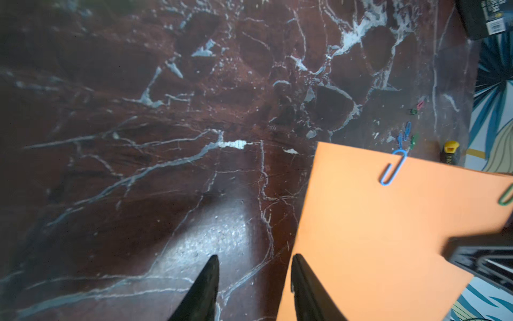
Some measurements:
Prompt: After the wrist spins the camera 180 degrees about its viewing axis, where does the stiff blue paperclip located at <408, 124> appear, left or right?
[A] right
[B] left
Response: [B]

Prompt: If the gripper and the stiff blue paperclip located at <408, 124> were listed in the camera's left-to-right order, would the stiff blue paperclip located at <408, 124> come first?
[A] no
[B] yes
Response: [A]

